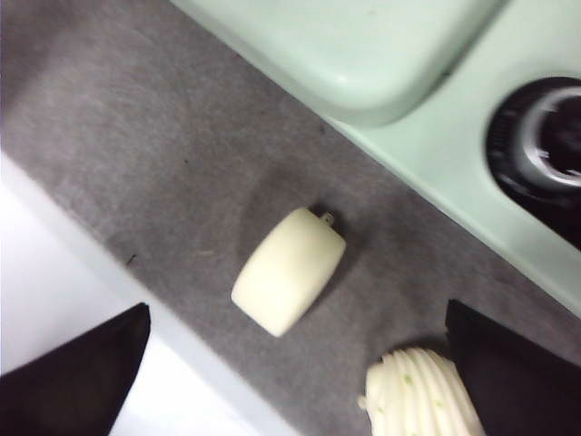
1. how much further forward from the jaw tips to the smooth oblong bun at (288, 269)
a: 4.3cm
b: 6.6cm
c: 10.1cm
b
2. I want to point straight at the ridged speckled bun at (419, 394). In my camera view, up or down?
a: down
b: up
a
3. For the smooth oblong bun at (288, 269), what's the left/right correction for the gripper?
Left by 0.5cm.
4. Do we move right or left to line up with the ridged speckled bun at (419, 394)?
a: left
b: right
b
5. What is the remaining forward travel for the fingers to reach the ridged speckled bun at (419, 394)?
a: 2.4cm
b: 4.3cm
b
